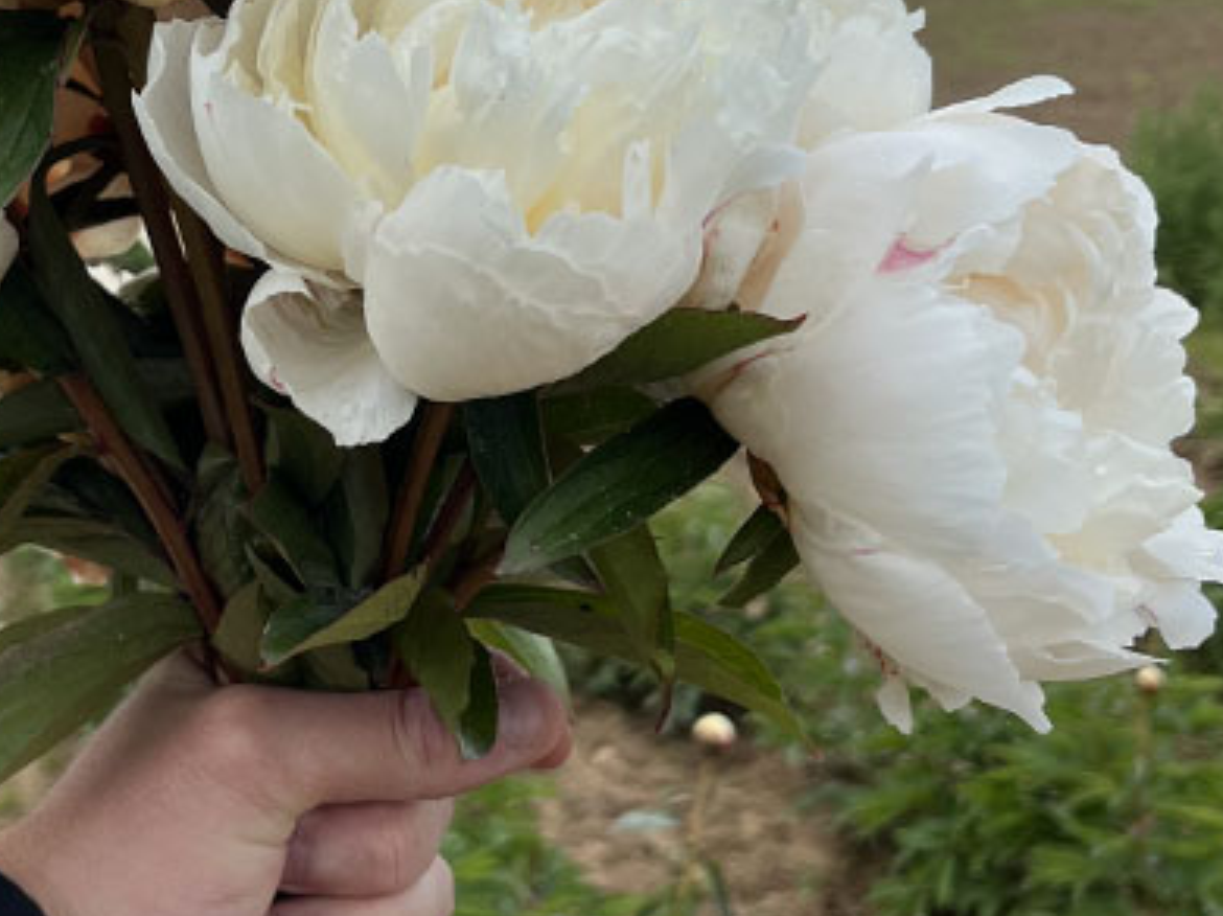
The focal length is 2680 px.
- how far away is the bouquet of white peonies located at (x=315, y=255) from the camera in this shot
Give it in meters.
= 0.537
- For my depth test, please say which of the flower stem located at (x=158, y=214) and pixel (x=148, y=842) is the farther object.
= pixel (x=148, y=842)
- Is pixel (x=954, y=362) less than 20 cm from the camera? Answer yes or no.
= No.
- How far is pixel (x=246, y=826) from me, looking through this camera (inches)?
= 27.4
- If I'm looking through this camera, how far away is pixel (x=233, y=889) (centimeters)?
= 70.4
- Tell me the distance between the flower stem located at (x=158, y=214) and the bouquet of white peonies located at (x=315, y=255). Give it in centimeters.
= 7.7
